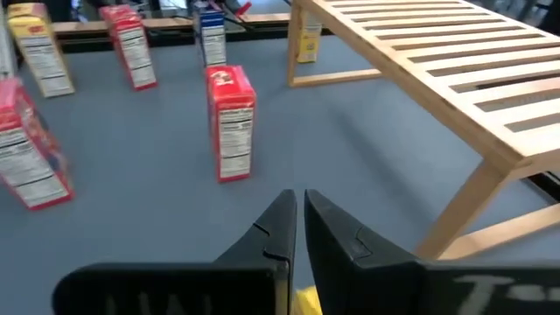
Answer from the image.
Operator: right or left: which way should the red box located at (x=232, y=97) be moved, in this photo, to come into line with the gripper?
Robot: right
Operator: Moving the red box located at (x=232, y=97) so it sits at the blue box located at (x=208, y=27): farther from the camera, or closer to the camera?
Robot: farther
Operator: If the gripper wants to steer clear of the blue box located at (x=208, y=27), which way should it move laterally?
Robot: right
Operator: Should the gripper move down or up in the image to line up with the blue box located at (x=208, y=27)?
Robot: up
Operator: Judging by the image, which way, down or up, should the red box located at (x=232, y=97) go to reach the blue box located at (x=208, y=27)?
Robot: up
